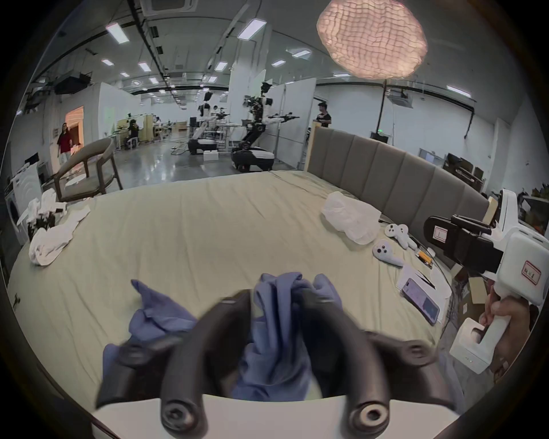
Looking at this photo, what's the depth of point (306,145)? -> 264.0 cm from the camera.
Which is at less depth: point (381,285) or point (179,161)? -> Point (381,285).
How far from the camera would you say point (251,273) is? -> It's about 35.5 cm away.
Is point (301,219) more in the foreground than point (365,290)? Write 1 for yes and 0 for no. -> 0
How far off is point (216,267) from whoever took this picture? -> Looks like 35.0 cm.
